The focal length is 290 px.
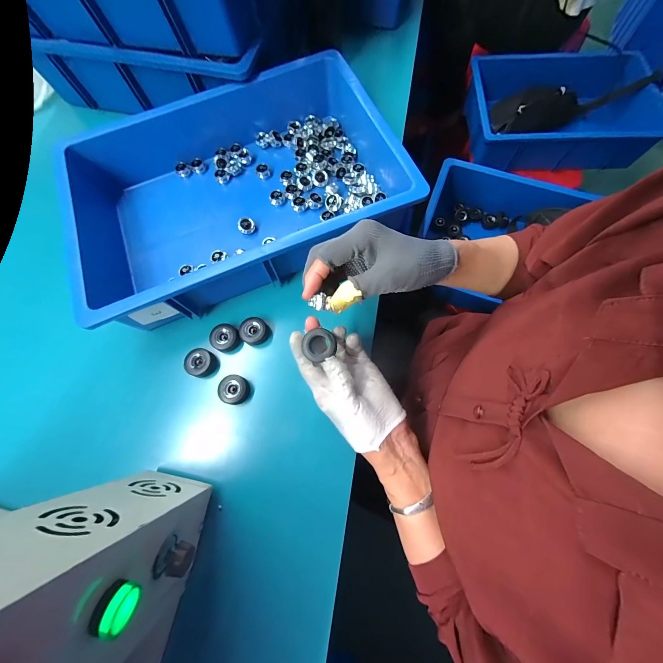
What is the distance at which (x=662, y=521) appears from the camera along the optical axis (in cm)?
13.1

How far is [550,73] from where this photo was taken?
2.517ft

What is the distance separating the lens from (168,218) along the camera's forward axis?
0.470 metres

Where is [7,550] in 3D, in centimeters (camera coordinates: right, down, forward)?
(-18.6, 12.6, 16.5)

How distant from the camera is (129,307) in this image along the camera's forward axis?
1.073ft

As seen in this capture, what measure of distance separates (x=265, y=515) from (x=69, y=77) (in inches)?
31.73

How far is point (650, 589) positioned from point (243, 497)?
45.2cm

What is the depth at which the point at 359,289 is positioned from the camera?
0.275 metres

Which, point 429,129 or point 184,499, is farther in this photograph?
point 429,129

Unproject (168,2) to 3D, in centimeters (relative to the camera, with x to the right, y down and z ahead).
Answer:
(-20.7, -41.7, 36.5)

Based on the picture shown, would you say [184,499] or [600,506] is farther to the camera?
[184,499]

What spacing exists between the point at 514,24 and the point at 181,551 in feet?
4.243

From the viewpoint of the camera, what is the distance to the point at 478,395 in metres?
0.290

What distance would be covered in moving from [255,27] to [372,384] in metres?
0.531

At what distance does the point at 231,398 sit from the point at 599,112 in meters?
1.150

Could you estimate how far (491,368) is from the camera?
0.289 metres

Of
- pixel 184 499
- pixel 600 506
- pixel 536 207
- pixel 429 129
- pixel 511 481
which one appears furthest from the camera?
pixel 429 129

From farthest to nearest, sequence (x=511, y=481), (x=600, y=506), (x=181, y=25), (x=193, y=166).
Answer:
(x=193, y=166) > (x=181, y=25) > (x=511, y=481) > (x=600, y=506)

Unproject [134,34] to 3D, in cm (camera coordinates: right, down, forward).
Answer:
(-29.4, -44.4, 43.0)

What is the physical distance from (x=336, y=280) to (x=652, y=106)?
3.461ft

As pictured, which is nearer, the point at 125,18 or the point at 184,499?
the point at 184,499

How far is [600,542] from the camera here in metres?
0.139

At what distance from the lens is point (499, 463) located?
0.755 ft
